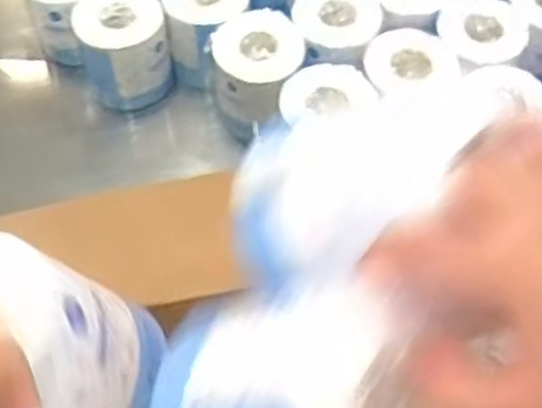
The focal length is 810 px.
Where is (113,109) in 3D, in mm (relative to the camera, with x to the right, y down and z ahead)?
(-191, -114, 981)

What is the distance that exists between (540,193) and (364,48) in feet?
2.007

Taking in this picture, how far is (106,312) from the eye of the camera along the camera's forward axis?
392mm

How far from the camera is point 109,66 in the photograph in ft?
2.935

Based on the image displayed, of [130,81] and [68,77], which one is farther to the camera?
[68,77]

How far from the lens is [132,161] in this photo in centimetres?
98.9

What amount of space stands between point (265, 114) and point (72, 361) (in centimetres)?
54.9

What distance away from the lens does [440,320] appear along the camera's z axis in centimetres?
28.9

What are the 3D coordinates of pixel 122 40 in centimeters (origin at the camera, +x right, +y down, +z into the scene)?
(-16.4, -18.0, 89.0)

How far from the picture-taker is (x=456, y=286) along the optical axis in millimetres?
287

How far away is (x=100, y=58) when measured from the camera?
89.6 centimetres

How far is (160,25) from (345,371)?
69.0 cm

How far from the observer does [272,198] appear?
1.167 ft

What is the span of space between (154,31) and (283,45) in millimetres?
146

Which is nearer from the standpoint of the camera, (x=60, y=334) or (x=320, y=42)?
(x=60, y=334)

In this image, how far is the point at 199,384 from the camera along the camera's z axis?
322 millimetres

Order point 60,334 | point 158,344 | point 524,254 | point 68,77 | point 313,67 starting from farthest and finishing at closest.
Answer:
point 68,77
point 313,67
point 158,344
point 60,334
point 524,254

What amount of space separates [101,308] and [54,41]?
697mm

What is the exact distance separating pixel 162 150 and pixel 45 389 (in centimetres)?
70.1

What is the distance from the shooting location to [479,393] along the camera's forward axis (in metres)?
0.284

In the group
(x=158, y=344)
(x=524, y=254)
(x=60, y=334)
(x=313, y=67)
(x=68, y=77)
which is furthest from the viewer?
(x=68, y=77)

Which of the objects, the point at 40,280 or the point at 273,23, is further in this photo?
the point at 273,23

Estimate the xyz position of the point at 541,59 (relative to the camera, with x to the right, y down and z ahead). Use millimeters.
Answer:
(316, -168, 942)
